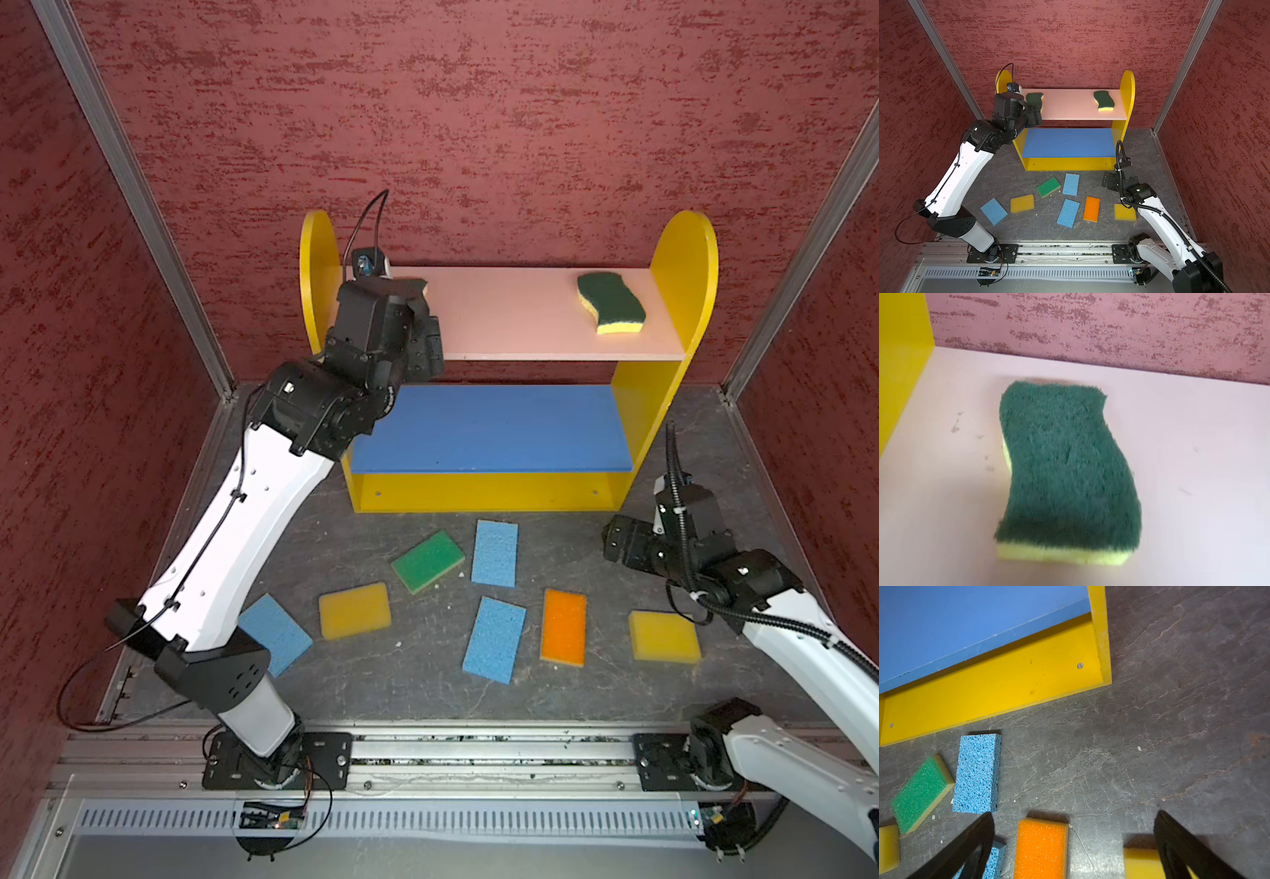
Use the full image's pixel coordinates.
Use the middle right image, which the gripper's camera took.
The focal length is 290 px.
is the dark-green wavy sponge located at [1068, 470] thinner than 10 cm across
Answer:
yes
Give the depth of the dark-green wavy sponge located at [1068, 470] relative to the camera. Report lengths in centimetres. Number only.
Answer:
15.1
